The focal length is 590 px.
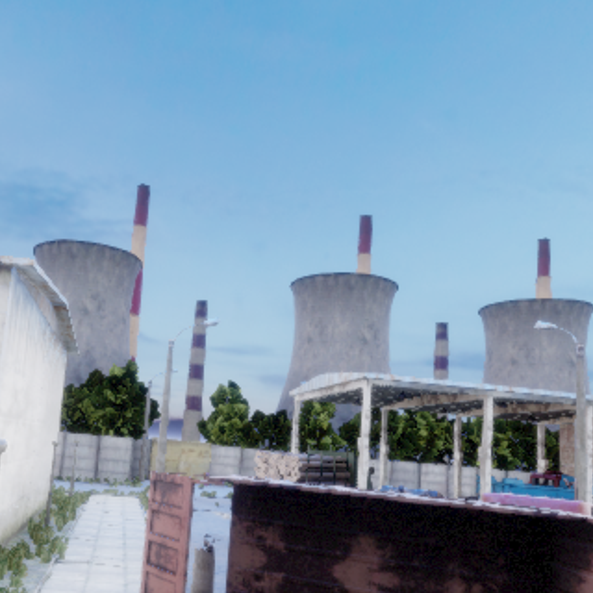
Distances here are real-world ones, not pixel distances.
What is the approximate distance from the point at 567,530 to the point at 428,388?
2428 cm

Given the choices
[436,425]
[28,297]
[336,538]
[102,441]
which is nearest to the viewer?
[336,538]

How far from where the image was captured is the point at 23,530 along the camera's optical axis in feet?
64.1

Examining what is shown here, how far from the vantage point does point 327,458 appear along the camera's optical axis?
3478 cm

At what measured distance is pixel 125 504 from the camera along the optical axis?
101 ft

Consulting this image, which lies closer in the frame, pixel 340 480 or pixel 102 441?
pixel 340 480

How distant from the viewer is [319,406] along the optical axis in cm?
6281

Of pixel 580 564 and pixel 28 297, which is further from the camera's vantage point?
pixel 28 297

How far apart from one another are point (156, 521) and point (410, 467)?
53.8 metres

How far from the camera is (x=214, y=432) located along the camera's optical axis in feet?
211

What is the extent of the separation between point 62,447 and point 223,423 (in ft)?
81.0

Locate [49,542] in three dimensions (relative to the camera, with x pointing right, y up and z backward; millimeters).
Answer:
(-8074, -8084, -17545)

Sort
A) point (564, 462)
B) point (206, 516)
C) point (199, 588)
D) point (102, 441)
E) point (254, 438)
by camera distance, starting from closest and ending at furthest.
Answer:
point (199, 588)
point (206, 516)
point (102, 441)
point (564, 462)
point (254, 438)

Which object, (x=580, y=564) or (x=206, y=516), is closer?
(x=580, y=564)

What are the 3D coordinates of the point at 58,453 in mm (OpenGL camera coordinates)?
(-18928, -12537, -43507)

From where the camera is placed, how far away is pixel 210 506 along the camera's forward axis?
3464cm

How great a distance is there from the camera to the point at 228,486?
54145mm

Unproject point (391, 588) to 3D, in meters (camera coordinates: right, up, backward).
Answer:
(1.65, -5.26, -10.55)

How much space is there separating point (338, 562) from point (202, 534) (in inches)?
566

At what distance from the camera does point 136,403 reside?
52262mm

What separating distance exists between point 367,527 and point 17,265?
1074cm

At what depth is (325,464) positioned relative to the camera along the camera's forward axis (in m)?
34.2

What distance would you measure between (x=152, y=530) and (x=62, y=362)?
64.5ft
